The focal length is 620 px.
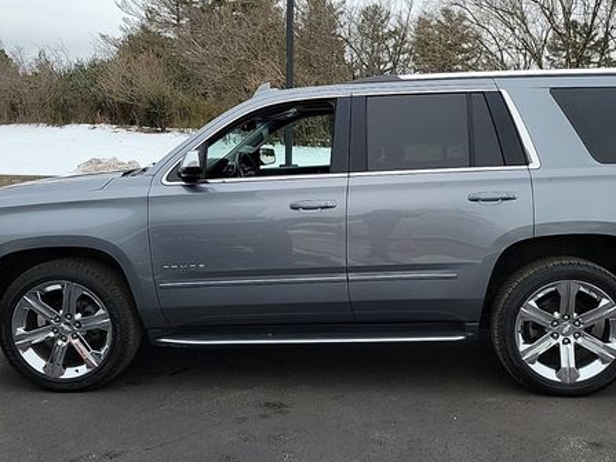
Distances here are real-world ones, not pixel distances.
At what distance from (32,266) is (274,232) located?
163 centimetres

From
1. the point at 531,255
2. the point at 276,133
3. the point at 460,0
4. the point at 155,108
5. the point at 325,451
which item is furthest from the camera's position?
the point at 155,108

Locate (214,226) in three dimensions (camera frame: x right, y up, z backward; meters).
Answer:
(-0.56, 0.02, -3.84)

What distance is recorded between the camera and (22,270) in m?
4.23

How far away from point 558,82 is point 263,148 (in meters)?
2.07

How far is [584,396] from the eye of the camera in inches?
147

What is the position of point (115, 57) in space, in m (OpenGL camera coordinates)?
(-7.97, 7.21, -26.62)

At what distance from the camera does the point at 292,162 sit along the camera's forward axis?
5025 millimetres

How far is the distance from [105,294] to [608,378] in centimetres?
312

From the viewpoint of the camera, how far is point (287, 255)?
12.5 ft

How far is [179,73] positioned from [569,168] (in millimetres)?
22956

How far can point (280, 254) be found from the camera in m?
3.81

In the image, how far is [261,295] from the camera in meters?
3.87

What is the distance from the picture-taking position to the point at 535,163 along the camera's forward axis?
3.68 m

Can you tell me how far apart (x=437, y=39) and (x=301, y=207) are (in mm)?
12937

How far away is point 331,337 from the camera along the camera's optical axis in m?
3.84

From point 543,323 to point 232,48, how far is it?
17028mm

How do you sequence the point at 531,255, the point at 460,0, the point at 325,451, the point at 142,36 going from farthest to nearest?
the point at 142,36
the point at 460,0
the point at 531,255
the point at 325,451

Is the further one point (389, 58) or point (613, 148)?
point (389, 58)

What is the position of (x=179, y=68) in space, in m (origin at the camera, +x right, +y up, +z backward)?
(-5.02, 6.41, -25.09)

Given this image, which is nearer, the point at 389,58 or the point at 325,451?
the point at 325,451

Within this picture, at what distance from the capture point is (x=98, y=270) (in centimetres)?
402

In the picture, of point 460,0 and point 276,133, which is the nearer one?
point 276,133
